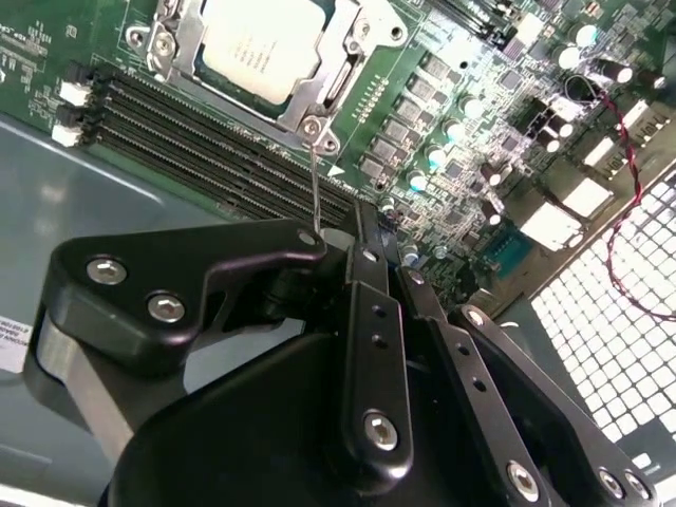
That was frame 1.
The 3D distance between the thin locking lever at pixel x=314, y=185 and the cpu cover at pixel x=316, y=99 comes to 41 mm.
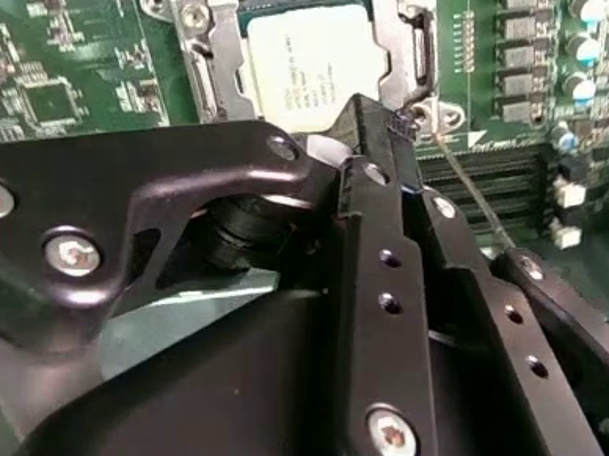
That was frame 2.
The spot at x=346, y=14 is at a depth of 189 mm.
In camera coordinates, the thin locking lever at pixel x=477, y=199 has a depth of 238 mm.
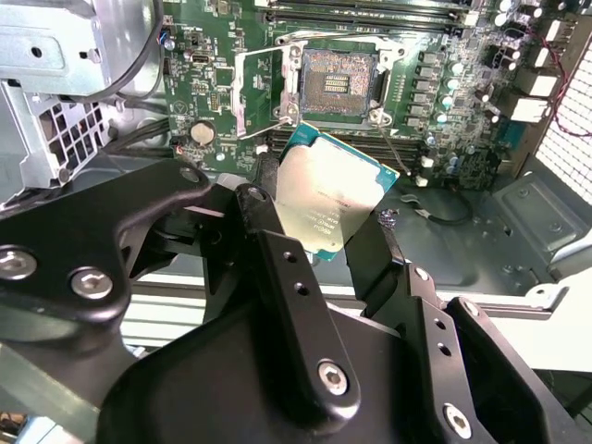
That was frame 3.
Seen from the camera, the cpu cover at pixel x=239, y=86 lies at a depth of 255 mm.
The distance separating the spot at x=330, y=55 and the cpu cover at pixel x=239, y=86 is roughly 81 mm.
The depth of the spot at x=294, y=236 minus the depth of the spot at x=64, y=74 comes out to -72 mm.
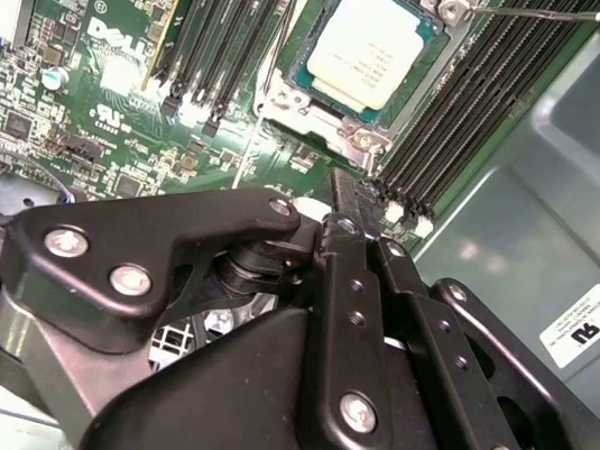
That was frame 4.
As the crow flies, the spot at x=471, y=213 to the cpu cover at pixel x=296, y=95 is 112 mm.
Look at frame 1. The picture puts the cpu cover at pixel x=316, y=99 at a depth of 182 mm.
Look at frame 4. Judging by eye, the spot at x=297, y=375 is 72 mm from the camera.
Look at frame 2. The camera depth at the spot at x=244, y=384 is 72 mm.
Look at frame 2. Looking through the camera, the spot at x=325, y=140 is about 133 mm away.
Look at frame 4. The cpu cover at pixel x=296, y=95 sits 213 mm from the camera.
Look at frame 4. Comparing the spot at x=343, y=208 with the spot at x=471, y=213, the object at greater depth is the spot at x=471, y=213.
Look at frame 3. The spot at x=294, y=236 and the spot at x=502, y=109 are 248 mm apart.
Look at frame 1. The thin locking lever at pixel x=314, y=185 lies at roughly 205 mm from the camera.
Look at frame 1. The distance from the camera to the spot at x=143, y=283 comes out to 72 mm.
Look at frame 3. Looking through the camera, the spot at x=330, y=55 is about 285 mm away.
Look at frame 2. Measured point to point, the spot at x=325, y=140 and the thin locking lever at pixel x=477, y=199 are 123 mm apart.
